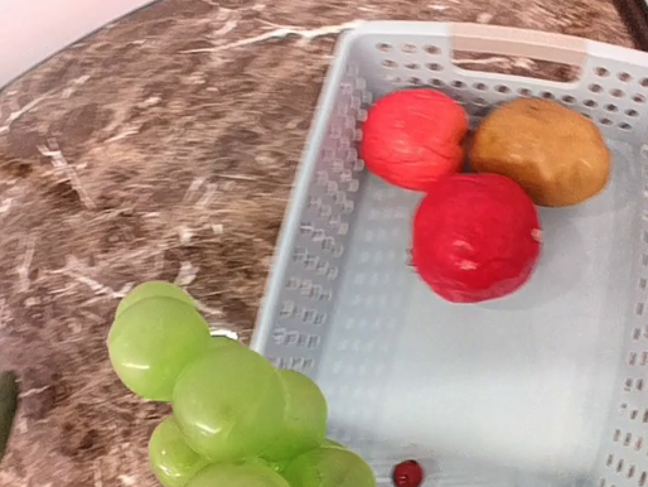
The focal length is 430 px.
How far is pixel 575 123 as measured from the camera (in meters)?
0.214

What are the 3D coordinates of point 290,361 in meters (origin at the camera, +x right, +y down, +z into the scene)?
(-0.019, 0.067, 0.239)

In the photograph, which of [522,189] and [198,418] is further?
[522,189]

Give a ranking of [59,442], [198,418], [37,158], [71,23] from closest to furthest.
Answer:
[198,418]
[59,442]
[37,158]
[71,23]

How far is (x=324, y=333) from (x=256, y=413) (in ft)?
0.686

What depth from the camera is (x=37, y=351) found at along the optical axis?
0.370m

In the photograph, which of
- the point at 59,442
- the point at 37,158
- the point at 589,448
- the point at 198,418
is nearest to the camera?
the point at 198,418

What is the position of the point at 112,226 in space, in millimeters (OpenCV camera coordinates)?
(-199, -17, 374)

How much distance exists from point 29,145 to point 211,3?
0.987ft

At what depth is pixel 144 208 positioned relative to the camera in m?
0.366

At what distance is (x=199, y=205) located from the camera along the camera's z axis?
0.346 m

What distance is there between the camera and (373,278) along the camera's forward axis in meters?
0.283

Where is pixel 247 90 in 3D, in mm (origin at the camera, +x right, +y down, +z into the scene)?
(-67, -137, 365)

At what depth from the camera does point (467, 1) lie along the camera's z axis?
12.68 inches

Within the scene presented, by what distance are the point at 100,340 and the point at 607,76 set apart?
435 mm

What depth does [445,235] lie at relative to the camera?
21.5 cm

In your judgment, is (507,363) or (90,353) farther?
(90,353)

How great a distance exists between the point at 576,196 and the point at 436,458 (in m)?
0.179

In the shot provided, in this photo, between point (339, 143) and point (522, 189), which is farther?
point (339, 143)

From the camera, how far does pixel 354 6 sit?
35.5 cm

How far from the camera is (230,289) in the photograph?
1.039 ft

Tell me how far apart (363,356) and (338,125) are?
145 mm

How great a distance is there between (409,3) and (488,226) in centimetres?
24.4
